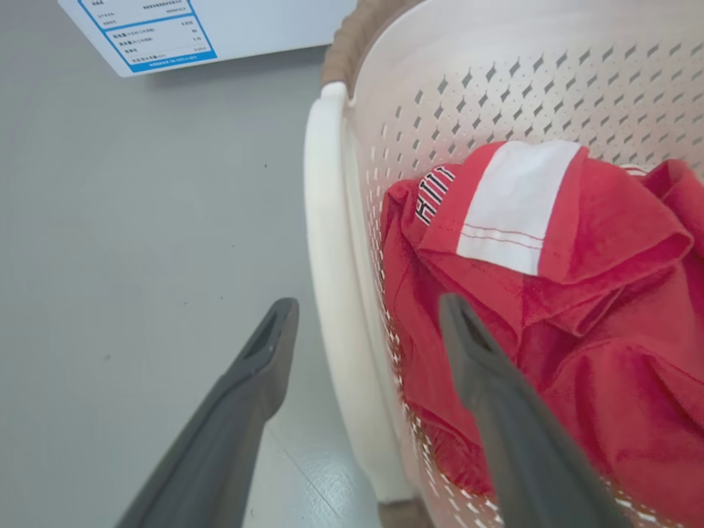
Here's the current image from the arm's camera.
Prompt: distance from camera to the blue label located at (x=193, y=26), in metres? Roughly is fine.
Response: about 0.24 m

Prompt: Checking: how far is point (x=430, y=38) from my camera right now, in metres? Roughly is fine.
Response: about 0.13 m

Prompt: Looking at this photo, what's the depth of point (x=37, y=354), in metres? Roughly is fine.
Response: about 0.23 m

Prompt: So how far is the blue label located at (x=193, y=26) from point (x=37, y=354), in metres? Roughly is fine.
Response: about 0.24 m

